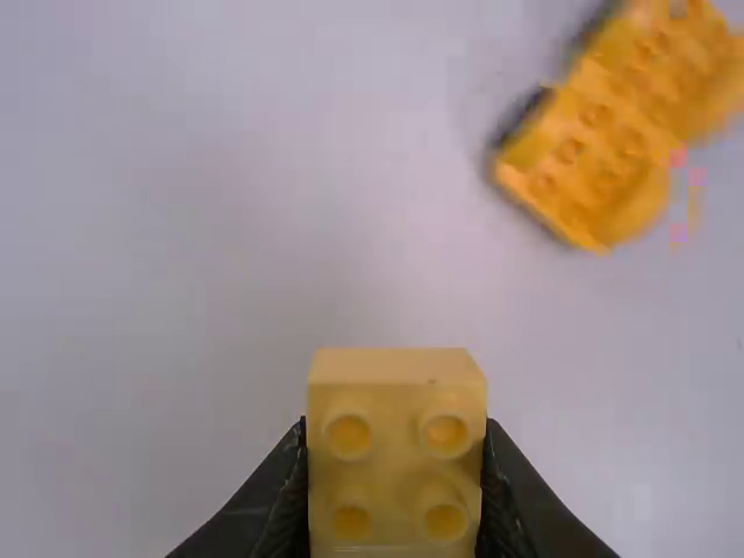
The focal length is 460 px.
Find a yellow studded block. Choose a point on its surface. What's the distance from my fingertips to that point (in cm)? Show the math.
Where the fingertips would meet: at (384, 448), depth ≈ 9.5 cm
Yellow studded block: at (396, 415), depth ≈ 8.2 cm
Ahead = object depth − fingertip depth = 8.2 − 9.5 = -1.3 cm
Right of the fingertips ≈ 0.2 cm
Down from the fingertips ≈ -1.1 cm
Straight-line distance = √(ahead² + right² + down²) = √((-1.3)² + 0.2² + (-1.1)²) = 1.7 cm
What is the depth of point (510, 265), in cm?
18.8
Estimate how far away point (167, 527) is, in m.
0.191
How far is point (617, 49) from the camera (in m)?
0.158
